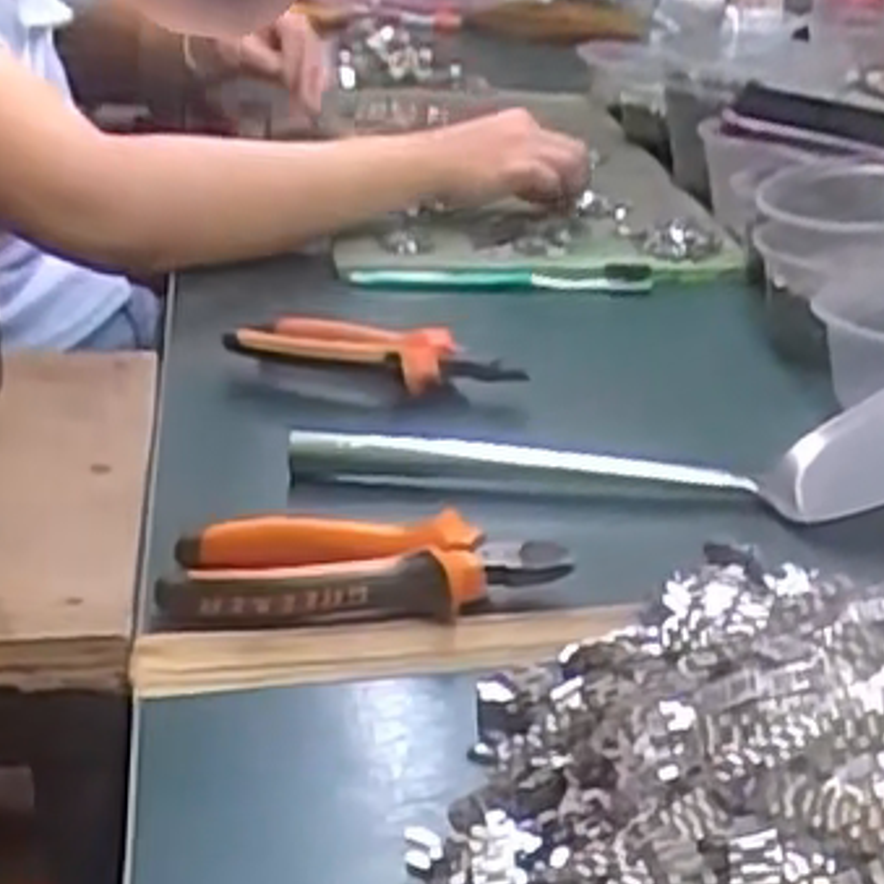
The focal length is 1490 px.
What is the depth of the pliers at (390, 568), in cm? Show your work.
Edge pixels: (160, 581), (573, 570)
Physical span parallel to the image plane ≈ 15.6 cm
Span in pixels = sqrt((573 - 160)^2 + (581 - 570)^2) = 413 px
Distance = focal length * physical span / span in pixels = 1490 * 15.6 / 413 = 56.3 cm
